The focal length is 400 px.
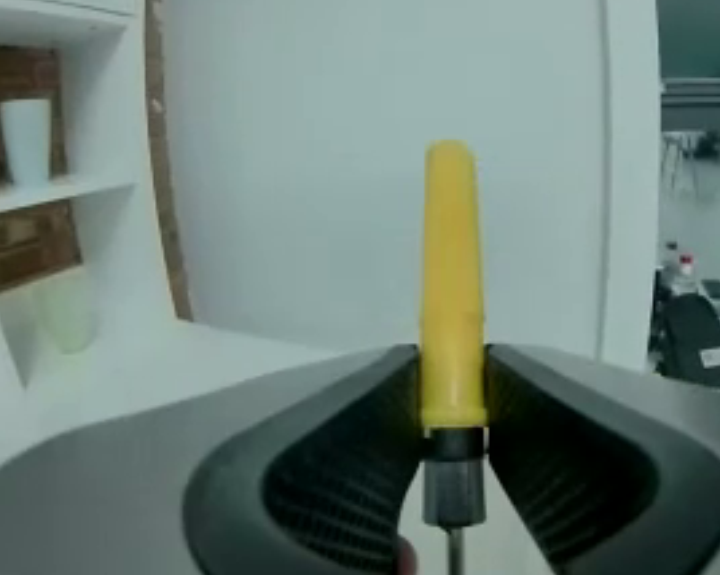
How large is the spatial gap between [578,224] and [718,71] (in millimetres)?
782

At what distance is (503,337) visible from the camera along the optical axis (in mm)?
861

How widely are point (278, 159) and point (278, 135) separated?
5.5 centimetres

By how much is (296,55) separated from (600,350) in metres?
0.90

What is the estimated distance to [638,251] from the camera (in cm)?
65.6

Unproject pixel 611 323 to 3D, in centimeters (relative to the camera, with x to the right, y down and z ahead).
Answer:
(49.2, 9.9, 73.5)

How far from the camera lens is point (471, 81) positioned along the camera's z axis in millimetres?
666

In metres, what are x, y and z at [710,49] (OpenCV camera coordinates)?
(0.993, -0.631, 0.737)

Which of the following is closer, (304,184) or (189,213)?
(304,184)

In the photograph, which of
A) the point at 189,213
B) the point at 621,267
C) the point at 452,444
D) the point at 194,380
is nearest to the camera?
the point at 452,444

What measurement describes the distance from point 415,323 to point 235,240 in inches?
19.20

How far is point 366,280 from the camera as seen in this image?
0.93 metres

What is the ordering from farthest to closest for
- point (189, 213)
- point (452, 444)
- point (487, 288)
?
point (189, 213), point (487, 288), point (452, 444)

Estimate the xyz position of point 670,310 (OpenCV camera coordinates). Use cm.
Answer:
(80.7, 11.2, 91.0)

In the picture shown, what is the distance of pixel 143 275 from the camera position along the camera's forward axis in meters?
0.71

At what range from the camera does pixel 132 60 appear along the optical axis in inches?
22.36

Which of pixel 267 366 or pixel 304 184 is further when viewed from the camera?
pixel 304 184

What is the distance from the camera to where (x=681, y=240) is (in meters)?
1.03

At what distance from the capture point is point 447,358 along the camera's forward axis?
12.4 centimetres

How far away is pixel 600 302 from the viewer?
0.74 m

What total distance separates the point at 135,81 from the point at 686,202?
4.699 ft

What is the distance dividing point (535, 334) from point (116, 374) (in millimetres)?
748

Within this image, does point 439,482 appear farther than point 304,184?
No
